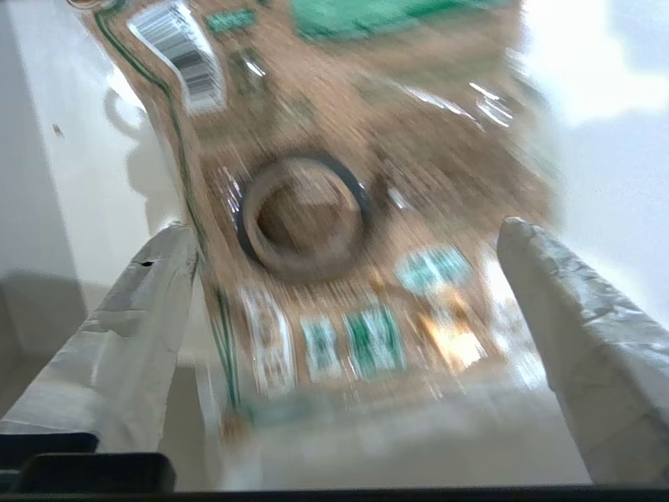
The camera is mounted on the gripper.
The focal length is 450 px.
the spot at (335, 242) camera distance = 0.258 meters
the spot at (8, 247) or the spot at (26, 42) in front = The spot at (26, 42)
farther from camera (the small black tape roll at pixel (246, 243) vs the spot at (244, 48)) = The small black tape roll at pixel (246, 243)
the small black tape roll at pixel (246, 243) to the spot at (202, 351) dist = 0.109 meters
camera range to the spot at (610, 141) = 0.257 meters
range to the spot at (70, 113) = 0.280 meters
